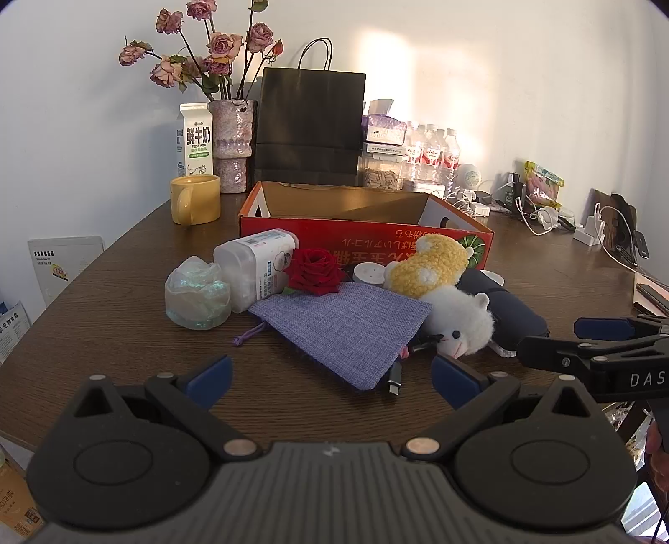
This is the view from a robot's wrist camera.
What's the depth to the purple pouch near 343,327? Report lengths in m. About 0.248 m
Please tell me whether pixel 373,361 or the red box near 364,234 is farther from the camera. The red box near 364,234
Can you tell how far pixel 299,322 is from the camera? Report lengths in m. About 0.254 m
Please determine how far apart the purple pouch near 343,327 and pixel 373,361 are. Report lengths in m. About 0.041 m
